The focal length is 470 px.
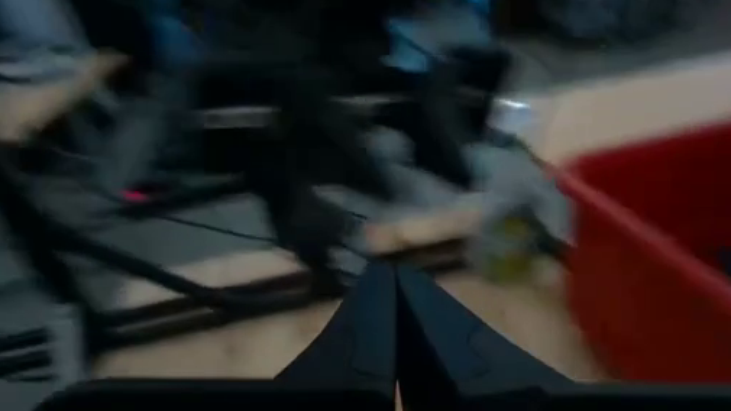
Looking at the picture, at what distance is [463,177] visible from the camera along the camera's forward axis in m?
0.214

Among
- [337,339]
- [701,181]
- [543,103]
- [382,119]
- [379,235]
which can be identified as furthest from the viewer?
[543,103]

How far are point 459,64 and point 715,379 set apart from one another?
13.14 inches

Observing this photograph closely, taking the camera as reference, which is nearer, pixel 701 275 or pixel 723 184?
pixel 701 275

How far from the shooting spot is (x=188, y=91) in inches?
8.64

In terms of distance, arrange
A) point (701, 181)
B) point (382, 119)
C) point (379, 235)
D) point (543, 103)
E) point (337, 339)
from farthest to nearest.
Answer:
point (543, 103) → point (379, 235) → point (701, 181) → point (382, 119) → point (337, 339)

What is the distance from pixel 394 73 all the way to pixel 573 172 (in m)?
0.332

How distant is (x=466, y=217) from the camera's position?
86.3 centimetres

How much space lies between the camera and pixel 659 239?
1.300ft

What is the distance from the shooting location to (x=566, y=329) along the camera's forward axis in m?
0.628

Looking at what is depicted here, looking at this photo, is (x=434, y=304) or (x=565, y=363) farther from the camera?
(x=565, y=363)

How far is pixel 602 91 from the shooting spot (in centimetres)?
126.2

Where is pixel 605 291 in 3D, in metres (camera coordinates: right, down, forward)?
(0.254, 0.091, 0.505)

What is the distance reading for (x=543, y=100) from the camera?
4.198 feet

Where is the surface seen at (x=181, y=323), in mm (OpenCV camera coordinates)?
(-290, 186, 724)

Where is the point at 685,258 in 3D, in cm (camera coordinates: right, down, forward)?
(24.8, 4.1, 37.2)

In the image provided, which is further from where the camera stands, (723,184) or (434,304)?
(723,184)

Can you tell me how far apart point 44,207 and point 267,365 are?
363 millimetres

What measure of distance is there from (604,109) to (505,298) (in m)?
0.714

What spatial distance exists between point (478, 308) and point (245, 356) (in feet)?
1.121

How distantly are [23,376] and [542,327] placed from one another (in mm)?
780

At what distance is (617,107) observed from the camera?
3.810 ft

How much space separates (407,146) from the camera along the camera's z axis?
0.831 feet
